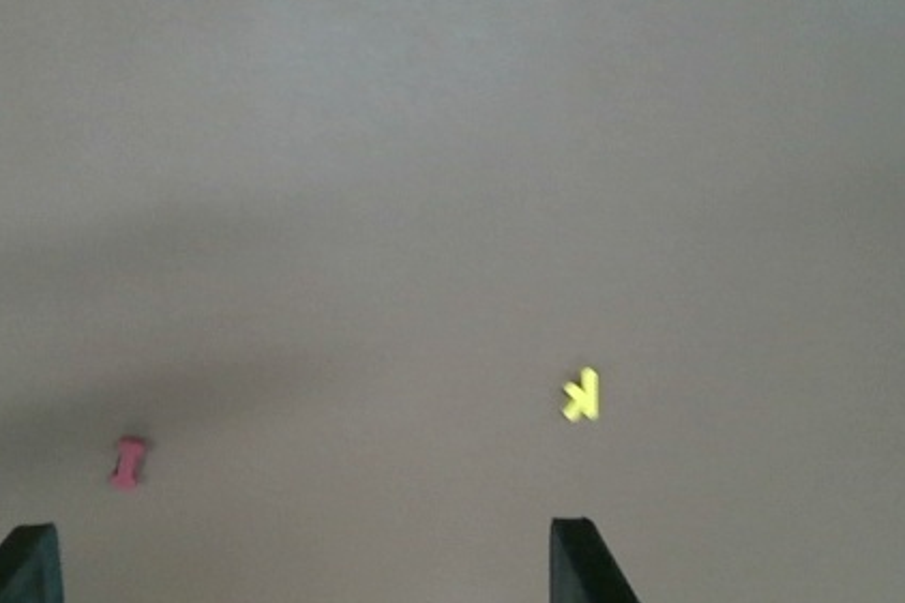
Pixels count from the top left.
To be in line with the yellow letter located at (584, 393), the fingertips should slide 16.4 centimeters right.
Lining my fingers up with the dark red letter located at (127, 462) takes a sideways move of 13.8 centimeters left.
The forward distance from the fingertips along the tool axis to the yellow letter located at (584, 393) is 38.8 centimeters.
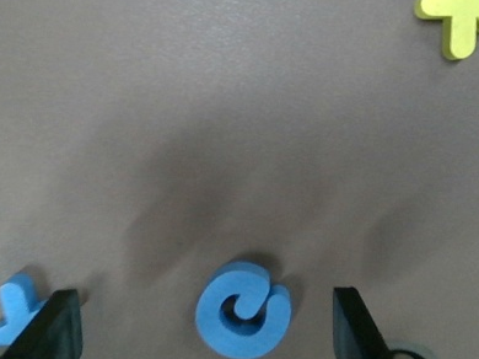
To be in line with the yellow letter located at (461, 14), the fingertips should slide 8.2 centimeters right.
Lining my fingers up with the blue letter located at (242, 307) takes a sideways move of 1.2 centimeters right.
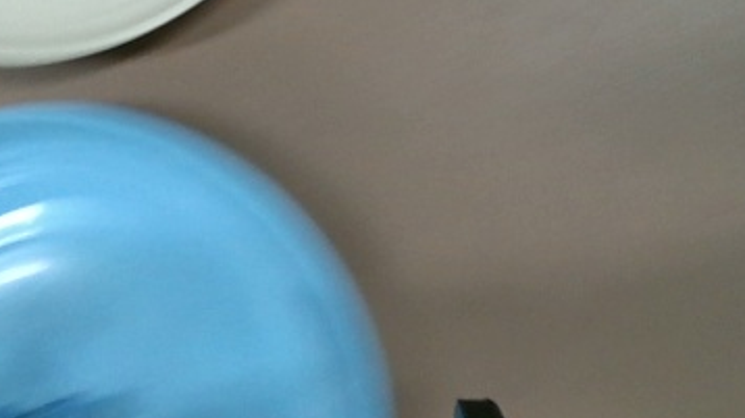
To be in line with the blue plate located at (59, 283), the fingertips should slide 5.8 centimeters left.
